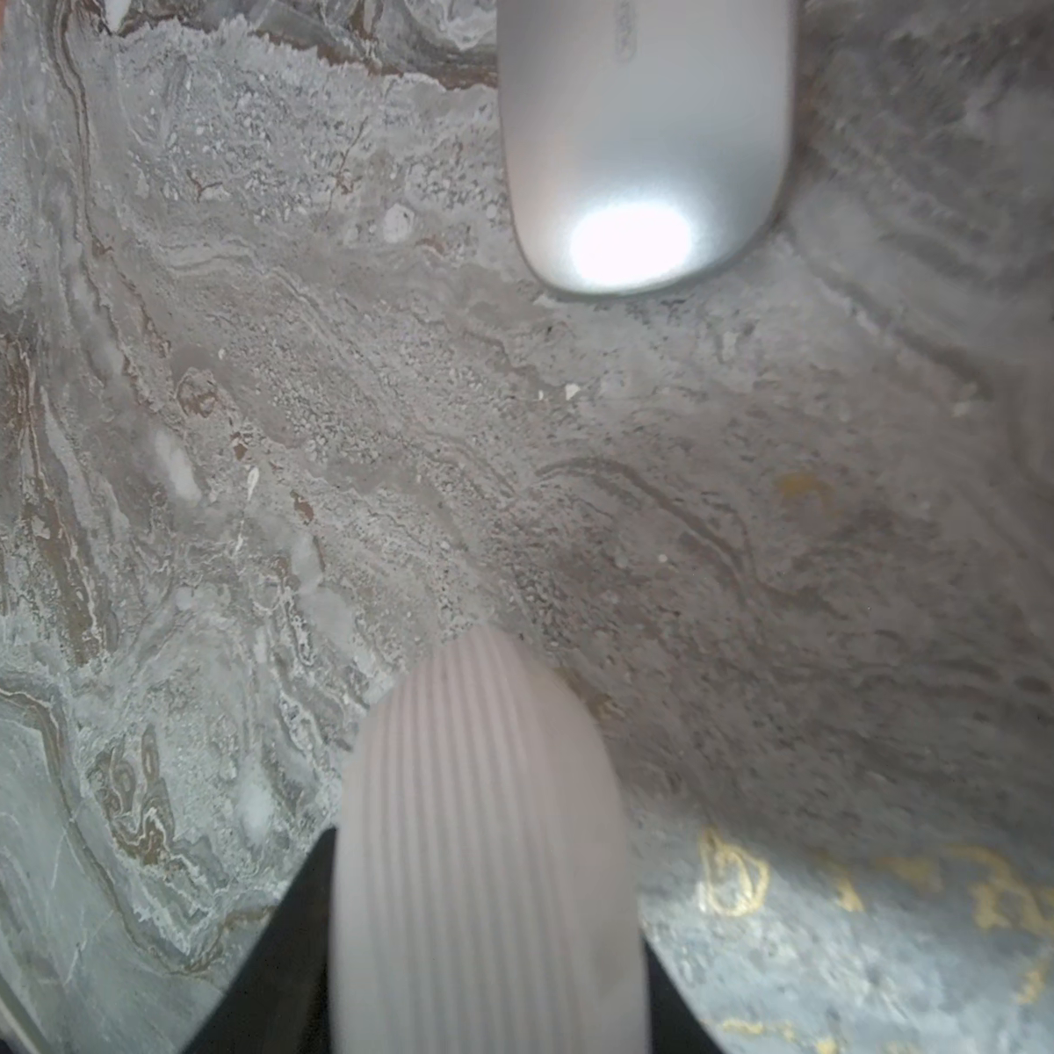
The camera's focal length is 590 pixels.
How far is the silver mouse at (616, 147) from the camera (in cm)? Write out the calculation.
True size ~ 5.7 cm
Edges: (503, 147), (790, 147)
Apparent size = 790 - 503 = 287 px
Depth = focal length * true size / apparent size = 590 * 5.7 / 287 = 11.7 cm
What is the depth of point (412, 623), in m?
0.16
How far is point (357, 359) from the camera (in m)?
0.17
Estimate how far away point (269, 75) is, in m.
0.20
